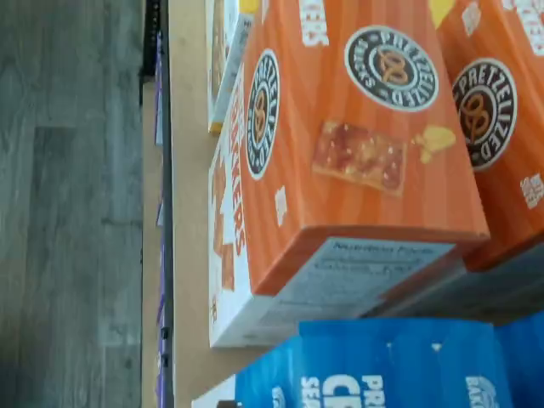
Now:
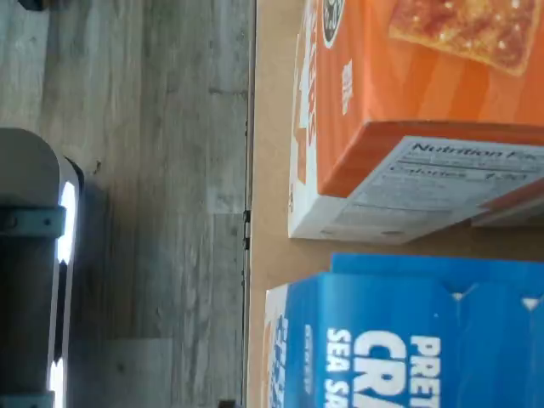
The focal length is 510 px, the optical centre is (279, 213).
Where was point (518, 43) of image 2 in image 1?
[395, 175]
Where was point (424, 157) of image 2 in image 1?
[340, 254]
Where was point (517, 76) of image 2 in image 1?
[397, 195]
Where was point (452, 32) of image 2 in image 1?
[353, 168]
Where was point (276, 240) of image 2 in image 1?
[197, 352]
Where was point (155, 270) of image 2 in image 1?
out of view
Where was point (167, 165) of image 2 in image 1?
[55, 298]
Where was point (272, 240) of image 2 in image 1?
[195, 351]
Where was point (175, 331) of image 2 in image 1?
out of view
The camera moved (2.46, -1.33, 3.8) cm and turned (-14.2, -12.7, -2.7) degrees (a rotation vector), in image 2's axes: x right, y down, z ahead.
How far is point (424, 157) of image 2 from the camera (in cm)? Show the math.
Match in image 1: (340, 254)
Lens distortion: small
With the camera's turn undone = (340, 254) rotated by (14.2, 12.7, 2.7) degrees = (463, 131)
Disparity in x = 463 − 424 = 39 px
Pixels from centre = 463 − 279 = 184 px
Depth = (focal length × move right − pixels from centre × move ahead) / disparity = (510 × 2.46 − 184 × 3.8) / 39 = (1254.6 − 699.2) / 39 = 555.4 / 39 = 14.2 cm
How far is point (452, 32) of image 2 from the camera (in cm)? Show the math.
Match in image 1: (353, 168)
Lens distortion: small
With the camera's turn undone = (353, 168) rotated by (14.2, 12.7, 2.7) degrees = (488, 34)
Disparity in x = 488 − 452 = 36 px
Pixels from centre = 488 − 279 = 209 px
Depth = (focal length × move right − pixels from centre × move ahead) / disparity = (510 × 2.46 − 209 × 3.8) / 36 = (1254.6 − 794.2) / 36 = 460.4 / 36 = 12.8 cm
